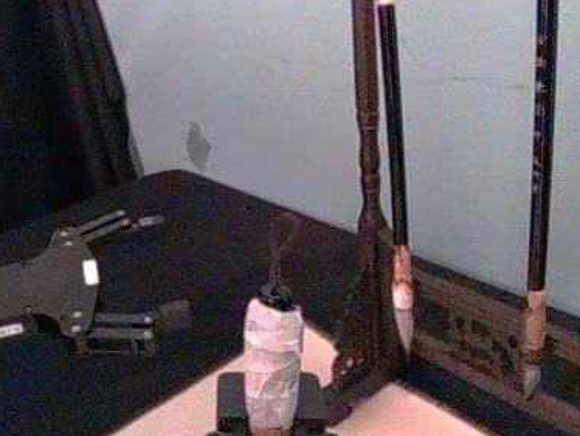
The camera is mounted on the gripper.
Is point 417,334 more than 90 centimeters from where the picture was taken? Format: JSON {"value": false}
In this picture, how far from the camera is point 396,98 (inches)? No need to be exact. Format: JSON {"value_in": 13}
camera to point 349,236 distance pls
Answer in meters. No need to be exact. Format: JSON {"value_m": 0.65}
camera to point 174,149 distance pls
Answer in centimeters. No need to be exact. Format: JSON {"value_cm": 91}
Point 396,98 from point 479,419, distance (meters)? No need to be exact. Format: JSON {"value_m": 0.22}
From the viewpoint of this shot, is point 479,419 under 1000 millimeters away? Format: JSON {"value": true}
